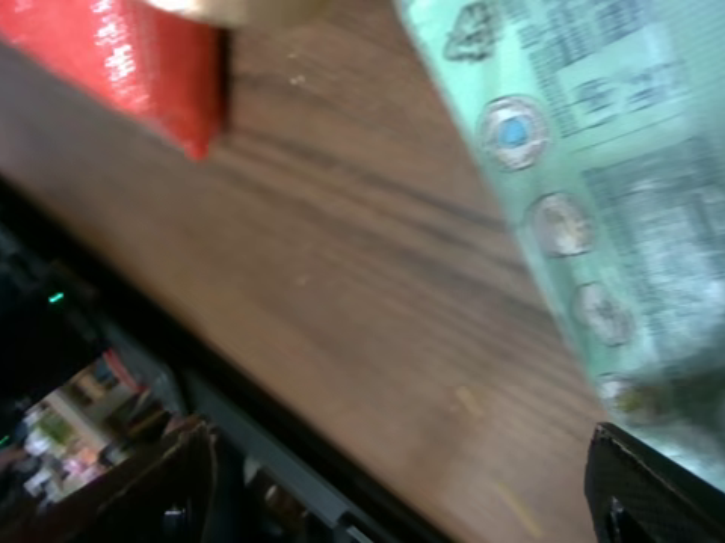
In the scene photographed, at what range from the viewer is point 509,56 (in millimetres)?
92

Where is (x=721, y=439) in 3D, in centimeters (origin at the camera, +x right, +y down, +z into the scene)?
(8.0, 3.8, 10.3)

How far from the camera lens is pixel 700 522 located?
0.059 meters

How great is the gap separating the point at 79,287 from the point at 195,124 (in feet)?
0.743

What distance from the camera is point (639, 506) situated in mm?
73

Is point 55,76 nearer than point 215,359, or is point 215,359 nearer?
point 55,76

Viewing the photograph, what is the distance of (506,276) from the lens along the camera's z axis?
0.423 ft

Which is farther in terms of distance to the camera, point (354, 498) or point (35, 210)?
point (35, 210)

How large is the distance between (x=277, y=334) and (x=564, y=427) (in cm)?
14.1

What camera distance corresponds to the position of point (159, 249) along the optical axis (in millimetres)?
275

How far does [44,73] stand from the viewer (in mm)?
238

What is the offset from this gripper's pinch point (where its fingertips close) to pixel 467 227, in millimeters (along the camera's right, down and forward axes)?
(21, -46, 34)

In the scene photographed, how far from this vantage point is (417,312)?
0.533 feet

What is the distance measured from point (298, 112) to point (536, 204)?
0.250 feet

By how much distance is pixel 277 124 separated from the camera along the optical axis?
0.504ft

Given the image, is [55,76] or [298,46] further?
[55,76]

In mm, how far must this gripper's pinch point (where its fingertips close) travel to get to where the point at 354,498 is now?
196

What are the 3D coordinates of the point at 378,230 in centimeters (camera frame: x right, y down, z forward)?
(0.5, -1.3, 15.1)

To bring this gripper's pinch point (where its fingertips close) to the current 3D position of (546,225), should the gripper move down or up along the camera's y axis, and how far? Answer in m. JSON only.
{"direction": "up", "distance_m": 0.045}

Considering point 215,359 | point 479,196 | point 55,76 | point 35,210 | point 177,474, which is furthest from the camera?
point 35,210

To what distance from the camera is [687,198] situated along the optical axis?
0.084 meters

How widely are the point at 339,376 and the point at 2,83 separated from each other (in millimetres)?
246

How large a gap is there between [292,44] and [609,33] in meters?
0.083

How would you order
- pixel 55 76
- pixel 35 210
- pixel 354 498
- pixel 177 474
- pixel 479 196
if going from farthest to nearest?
pixel 35 210, pixel 354 498, pixel 55 76, pixel 479 196, pixel 177 474

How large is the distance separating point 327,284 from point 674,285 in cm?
12.1

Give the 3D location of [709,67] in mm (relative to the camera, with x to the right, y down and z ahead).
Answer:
(54, -32, 72)

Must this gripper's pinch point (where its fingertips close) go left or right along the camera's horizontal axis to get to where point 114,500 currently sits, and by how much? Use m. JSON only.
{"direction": "left", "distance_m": 0.039}
